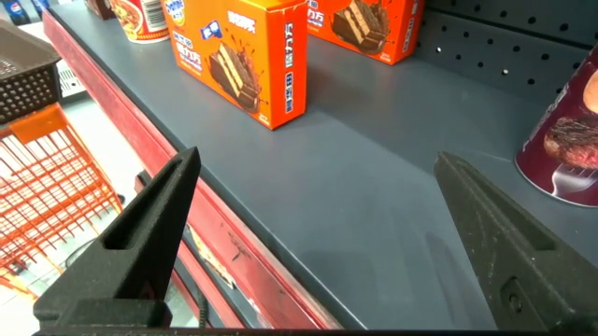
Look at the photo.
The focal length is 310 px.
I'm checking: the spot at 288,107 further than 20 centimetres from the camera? Yes.
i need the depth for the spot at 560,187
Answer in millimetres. 214 millimetres.
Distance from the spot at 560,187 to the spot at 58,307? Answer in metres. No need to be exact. 0.28 metres.
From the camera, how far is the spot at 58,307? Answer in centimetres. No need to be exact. 6 centimetres.
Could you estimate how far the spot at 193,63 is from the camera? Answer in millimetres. 329 millimetres.
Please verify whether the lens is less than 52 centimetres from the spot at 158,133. Yes.
